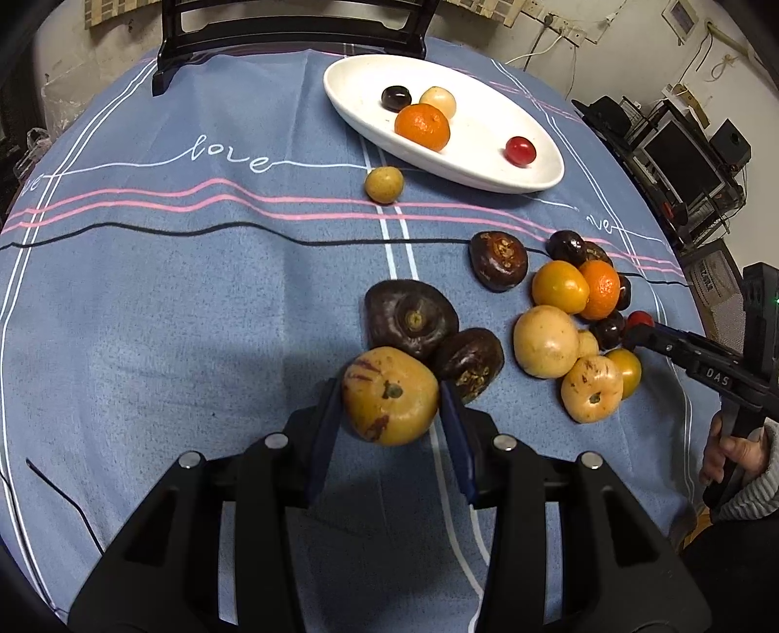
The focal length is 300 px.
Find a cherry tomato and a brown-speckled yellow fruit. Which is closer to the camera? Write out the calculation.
Cherry tomato: pixel (520, 152), depth ~ 24.3 cm
Brown-speckled yellow fruit: pixel (390, 392), depth ~ 11.0 cm
Comparison: 11.0 < 24.3
Answer: brown-speckled yellow fruit
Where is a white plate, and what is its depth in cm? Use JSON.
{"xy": [488, 117], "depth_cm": 29.3}
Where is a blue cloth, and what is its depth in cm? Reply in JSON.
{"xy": [141, 350], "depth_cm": 11.0}
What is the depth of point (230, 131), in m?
0.187
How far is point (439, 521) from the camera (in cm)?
11.7
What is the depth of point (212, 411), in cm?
11.3
